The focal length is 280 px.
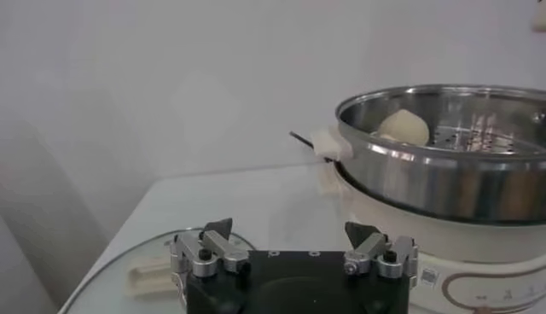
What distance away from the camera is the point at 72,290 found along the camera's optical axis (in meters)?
0.852

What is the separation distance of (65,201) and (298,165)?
61.8 cm

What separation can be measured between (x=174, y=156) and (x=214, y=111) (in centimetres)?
15.6

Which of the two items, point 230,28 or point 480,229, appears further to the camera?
point 230,28

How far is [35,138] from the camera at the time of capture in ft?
2.152

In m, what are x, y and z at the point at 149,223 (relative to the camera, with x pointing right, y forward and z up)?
(-0.245, 0.547, -0.126)

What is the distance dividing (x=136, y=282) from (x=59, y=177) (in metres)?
0.504

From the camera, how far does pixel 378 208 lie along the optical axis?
0.300m

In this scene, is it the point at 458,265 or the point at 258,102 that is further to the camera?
the point at 258,102

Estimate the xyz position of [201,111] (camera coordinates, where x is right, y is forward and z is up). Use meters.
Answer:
(-0.170, 0.652, 0.109)

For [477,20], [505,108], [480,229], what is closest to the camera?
[480,229]

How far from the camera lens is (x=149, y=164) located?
0.699 meters

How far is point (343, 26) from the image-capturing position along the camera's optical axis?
0.582 m

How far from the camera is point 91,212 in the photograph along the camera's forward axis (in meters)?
0.747

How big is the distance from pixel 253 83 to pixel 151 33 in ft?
0.769

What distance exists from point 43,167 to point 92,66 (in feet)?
0.976

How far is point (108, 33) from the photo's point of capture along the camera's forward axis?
0.578 metres

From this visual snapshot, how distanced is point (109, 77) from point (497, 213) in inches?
27.86

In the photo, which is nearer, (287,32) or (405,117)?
(405,117)

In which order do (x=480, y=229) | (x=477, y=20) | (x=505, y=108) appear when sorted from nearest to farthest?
(x=480, y=229) < (x=505, y=108) < (x=477, y=20)

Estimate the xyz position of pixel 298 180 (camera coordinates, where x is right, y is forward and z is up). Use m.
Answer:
(0.052, 0.637, -0.050)

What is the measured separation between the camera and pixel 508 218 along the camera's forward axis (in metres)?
0.242

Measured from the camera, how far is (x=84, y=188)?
71.7 centimetres
